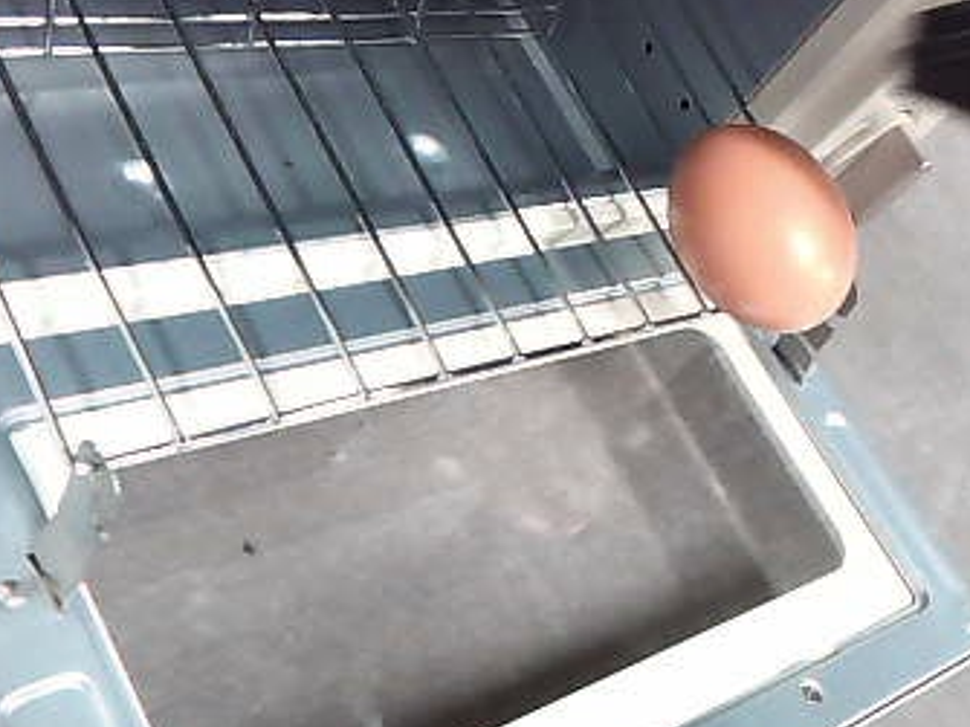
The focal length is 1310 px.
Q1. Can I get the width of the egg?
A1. 3.9 cm

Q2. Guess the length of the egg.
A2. 5.6 cm

